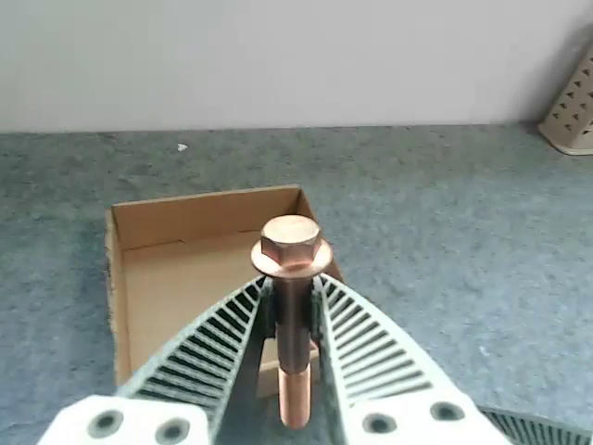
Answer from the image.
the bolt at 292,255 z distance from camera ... 11.2 cm
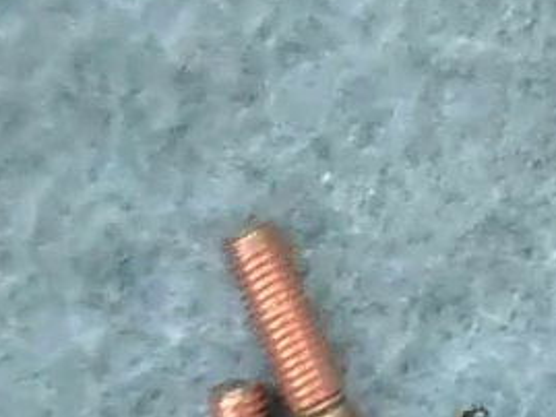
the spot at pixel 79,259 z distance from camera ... 14.0 cm
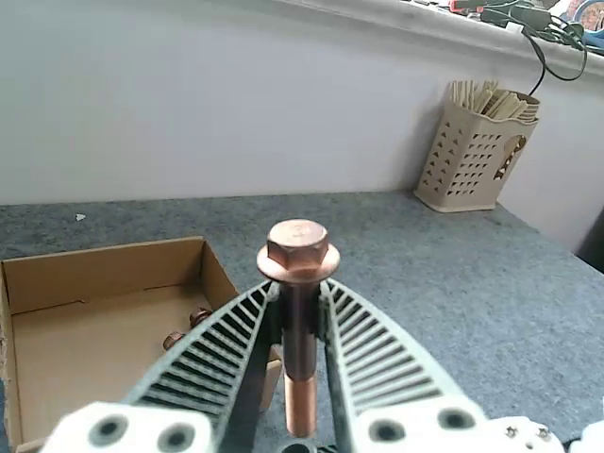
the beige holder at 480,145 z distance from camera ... 64.5 cm
